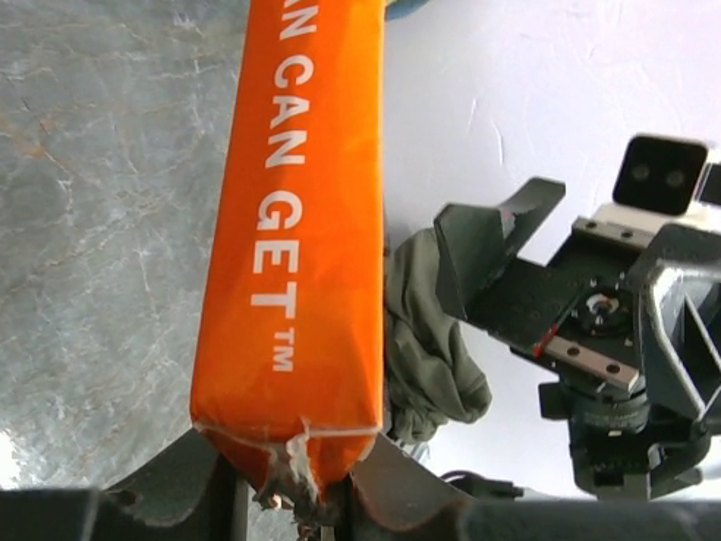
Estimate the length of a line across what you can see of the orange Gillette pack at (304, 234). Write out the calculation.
True size: about 2.2 cm
Endpoints: (216, 233), (383, 235)
Apparent size = sqrt((383 - 216)^2 + (235 - 233)^2) = 167 px
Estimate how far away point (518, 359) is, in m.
0.83
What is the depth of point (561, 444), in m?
0.83
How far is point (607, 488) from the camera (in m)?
0.38
